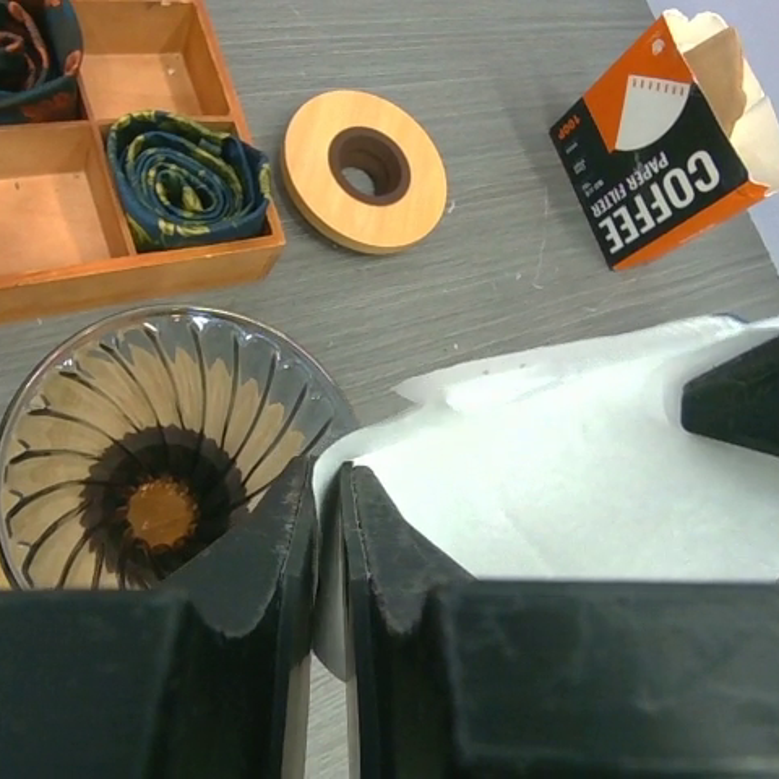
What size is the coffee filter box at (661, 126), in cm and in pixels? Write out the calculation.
True size: about 14.2 cm
Edge pixels: (625, 51), (710, 228)
Size in the image = sqrt((710 - 625)^2 + (228 - 51)^2) = 196 px
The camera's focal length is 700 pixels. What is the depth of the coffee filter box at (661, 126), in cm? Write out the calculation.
Distance = focal length * true size / size in the image = 700 * 14.2 / 196 = 50.7 cm
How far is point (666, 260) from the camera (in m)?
0.595
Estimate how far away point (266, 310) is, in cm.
44.4
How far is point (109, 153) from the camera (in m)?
0.372
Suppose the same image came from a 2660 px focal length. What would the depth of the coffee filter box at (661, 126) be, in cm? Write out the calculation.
Distance = focal length * true size / size in the image = 2660 * 14.2 / 196 = 192.7 cm
